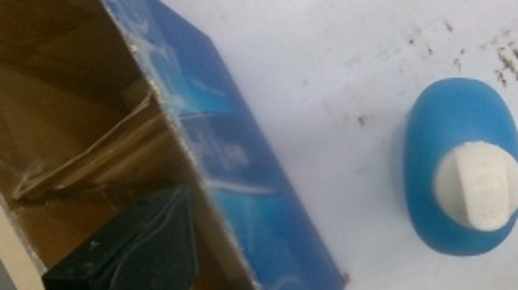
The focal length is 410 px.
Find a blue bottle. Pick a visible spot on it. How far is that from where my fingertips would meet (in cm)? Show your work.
Where the fingertips would meet: at (356, 205), depth ≈ 11.4 cm
Blue bottle: at (463, 181), depth ≈ 15.2 cm
Ahead = object depth - fingertip depth = 15.2 - 11.4 = 3.8 cm
Right of the fingertips ≈ 4.3 cm
Down from the fingertips ≈ -0.7 cm
Straight-line distance = √(ahead² + right² + down²) = √(3.8² + 4.3² + (-0.7)²) = 5.8 cm
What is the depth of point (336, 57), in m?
0.349
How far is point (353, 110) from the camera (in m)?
0.349
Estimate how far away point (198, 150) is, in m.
0.201
